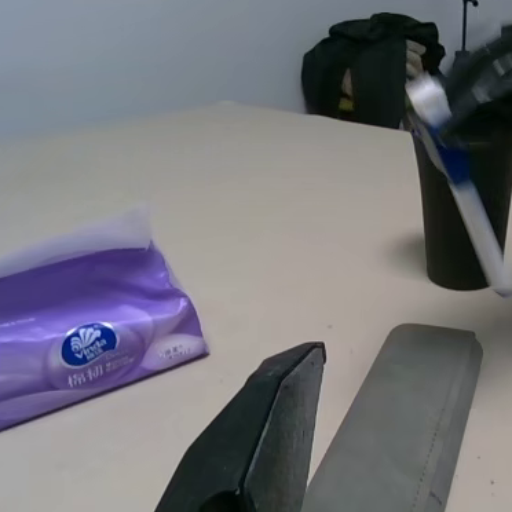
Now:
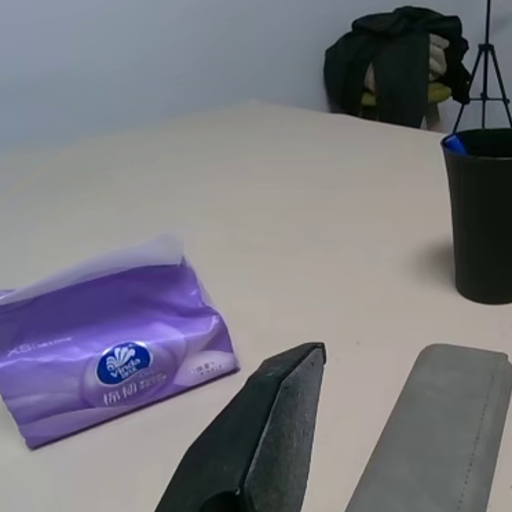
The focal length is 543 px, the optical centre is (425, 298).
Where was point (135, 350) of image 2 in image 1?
[101, 331]
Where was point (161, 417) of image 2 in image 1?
[128, 400]
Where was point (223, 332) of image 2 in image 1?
[192, 315]
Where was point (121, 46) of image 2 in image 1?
[94, 48]
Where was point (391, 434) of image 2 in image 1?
[358, 407]
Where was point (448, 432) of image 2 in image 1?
[414, 405]
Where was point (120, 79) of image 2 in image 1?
[93, 81]
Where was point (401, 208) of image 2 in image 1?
[374, 202]
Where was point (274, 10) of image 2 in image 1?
[250, 14]
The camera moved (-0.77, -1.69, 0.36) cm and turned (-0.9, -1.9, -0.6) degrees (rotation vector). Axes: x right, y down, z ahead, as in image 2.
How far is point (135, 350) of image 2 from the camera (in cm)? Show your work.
Match in image 1: (101, 331)
Lens distortion: small
With the camera's turn undone = (101, 331) rotated by (0.9, 1.9, 0.6) degrees = (125, 319)
Disparity in y = 319 - 350 = -31 px
Pixels from centre = 319 - 298 = 21 px
Depth = (focal length * move down - pixels from centre * move ahead) / disparity = (543 * (-1.69) - 21 * 0.36) / (-31) = (-917.67 - 7.56) / (-31) = -925.23 / (-31) = 29.8 cm
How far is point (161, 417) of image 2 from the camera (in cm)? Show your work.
Match in image 1: (128, 400)
Lens distortion: small
With the camera's turn undone = (128, 400) rotated by (0.9, 1.9, 0.6) degrees = (151, 387)
Disparity in y = 387 - 417 = -30 px
Pixels from centre = 387 - 298 = 89 px
Depth = (focal length * move down - pixels from centre * move ahead) / disparity = (543 * (-1.69) - 89 * 0.36) / (-30) = (-917.67 - 32.04) / (-30) = -949.71 / (-30) = 31.7 cm
